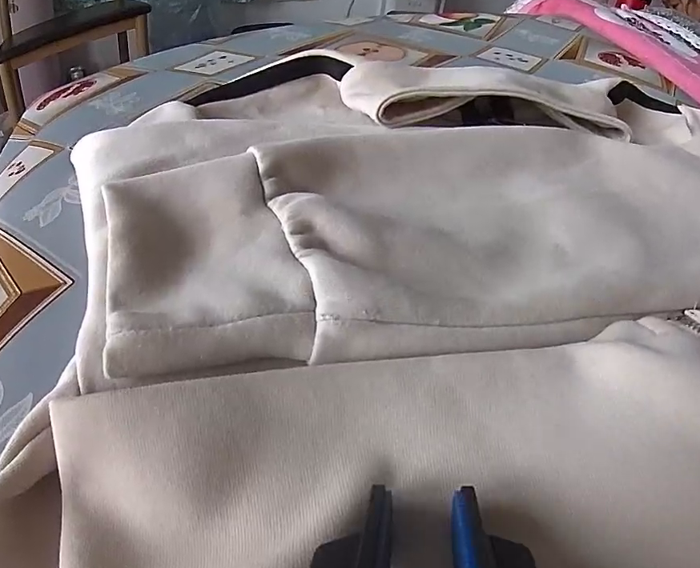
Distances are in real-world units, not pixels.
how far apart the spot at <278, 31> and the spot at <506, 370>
49 cm

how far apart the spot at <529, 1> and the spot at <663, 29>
28 cm

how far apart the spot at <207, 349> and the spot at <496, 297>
9 cm

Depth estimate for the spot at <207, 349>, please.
13 cm

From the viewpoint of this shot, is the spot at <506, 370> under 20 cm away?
yes

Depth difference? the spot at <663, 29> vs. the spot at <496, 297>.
57 cm

